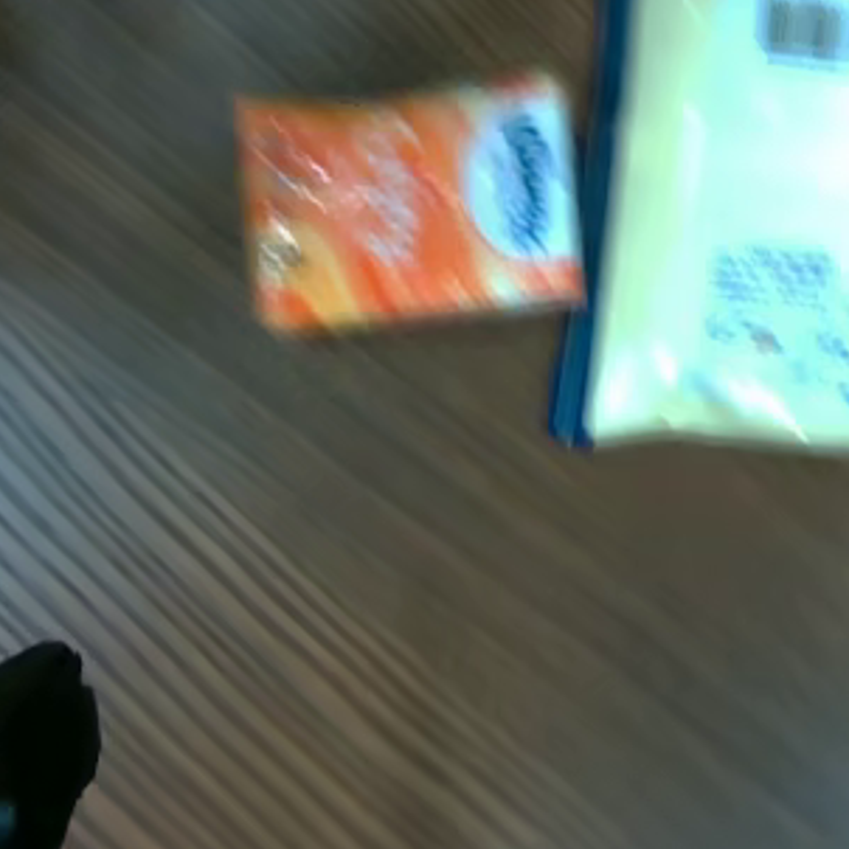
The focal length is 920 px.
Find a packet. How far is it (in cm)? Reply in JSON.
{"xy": [409, 195], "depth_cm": 21.6}
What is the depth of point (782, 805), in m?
0.259
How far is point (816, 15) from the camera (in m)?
0.222
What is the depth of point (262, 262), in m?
0.219
